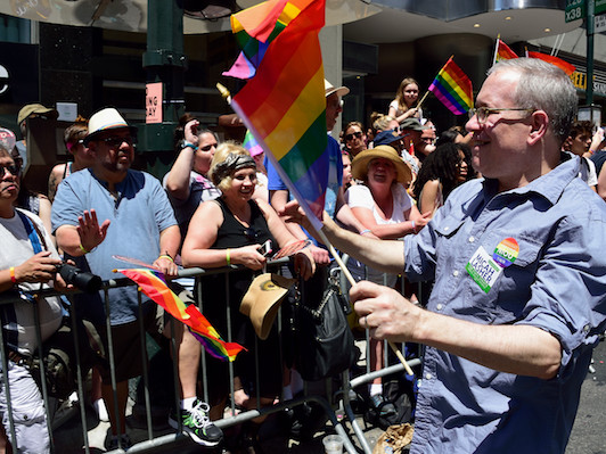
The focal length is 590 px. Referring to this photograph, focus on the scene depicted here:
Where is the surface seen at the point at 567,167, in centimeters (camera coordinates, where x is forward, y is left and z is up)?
(192, -87, 19)

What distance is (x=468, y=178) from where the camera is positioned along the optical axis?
6.48 m

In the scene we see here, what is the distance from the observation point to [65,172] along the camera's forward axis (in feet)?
16.3

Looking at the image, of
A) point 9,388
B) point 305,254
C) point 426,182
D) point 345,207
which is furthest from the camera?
point 426,182

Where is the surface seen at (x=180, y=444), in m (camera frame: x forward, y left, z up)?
(3.70, 0.76, -1.35)

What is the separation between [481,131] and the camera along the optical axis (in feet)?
6.49

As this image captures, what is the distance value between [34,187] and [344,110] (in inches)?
375

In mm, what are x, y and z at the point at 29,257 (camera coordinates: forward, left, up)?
(3364, 1541, -173)

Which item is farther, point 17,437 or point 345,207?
point 345,207

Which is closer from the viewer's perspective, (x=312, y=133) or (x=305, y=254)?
(x=312, y=133)

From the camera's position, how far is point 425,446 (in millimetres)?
2136

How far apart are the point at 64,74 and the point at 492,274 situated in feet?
29.2

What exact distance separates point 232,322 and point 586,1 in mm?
12794

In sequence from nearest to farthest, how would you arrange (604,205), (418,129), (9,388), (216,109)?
(604,205) < (9,388) < (418,129) < (216,109)

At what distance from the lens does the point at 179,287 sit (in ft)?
12.0

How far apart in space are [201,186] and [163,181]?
32 centimetres

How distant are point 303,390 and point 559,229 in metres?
2.70

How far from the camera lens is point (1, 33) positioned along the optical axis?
8964 millimetres

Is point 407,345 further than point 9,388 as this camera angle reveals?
Yes

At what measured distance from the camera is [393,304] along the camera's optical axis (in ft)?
5.35

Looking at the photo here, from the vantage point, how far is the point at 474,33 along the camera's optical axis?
16.0 m

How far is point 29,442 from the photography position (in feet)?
10.4

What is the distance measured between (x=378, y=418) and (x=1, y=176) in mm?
3010
